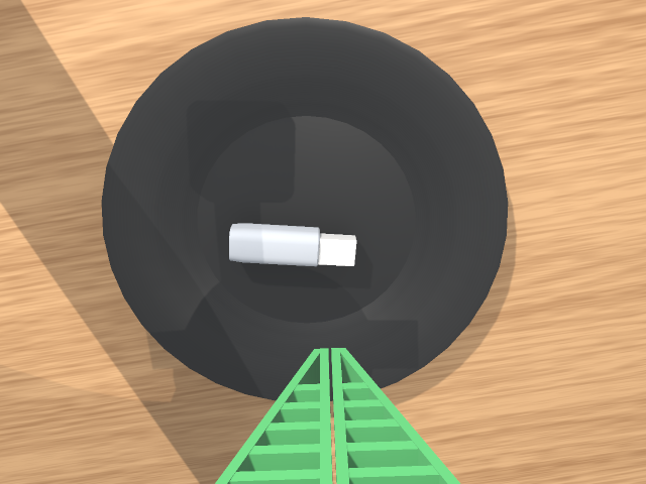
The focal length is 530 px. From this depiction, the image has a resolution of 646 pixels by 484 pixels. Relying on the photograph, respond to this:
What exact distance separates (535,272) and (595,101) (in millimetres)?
84

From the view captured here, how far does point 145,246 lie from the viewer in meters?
0.241

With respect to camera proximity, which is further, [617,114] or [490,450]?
[490,450]

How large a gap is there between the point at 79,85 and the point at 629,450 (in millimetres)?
347

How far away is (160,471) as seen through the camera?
30.2cm

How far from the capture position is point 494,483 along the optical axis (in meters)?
0.311

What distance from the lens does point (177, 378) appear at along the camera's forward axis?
0.281 meters

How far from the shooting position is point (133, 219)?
0.235m

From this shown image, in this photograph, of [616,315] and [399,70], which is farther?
[616,315]

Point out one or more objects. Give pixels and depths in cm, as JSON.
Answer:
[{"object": "plate", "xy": [304, 162], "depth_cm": 23.8}, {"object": "plug", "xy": [290, 245], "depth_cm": 23.5}]

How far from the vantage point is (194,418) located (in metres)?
0.290

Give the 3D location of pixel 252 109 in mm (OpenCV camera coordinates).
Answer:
(-30, -57, 226)

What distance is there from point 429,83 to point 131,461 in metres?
0.257

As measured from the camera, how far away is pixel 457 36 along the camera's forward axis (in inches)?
8.83

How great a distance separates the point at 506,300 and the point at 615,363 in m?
0.074

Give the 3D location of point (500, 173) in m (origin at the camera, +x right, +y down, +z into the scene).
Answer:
(0.077, -0.030, 0.229)

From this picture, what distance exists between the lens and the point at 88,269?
0.258 meters
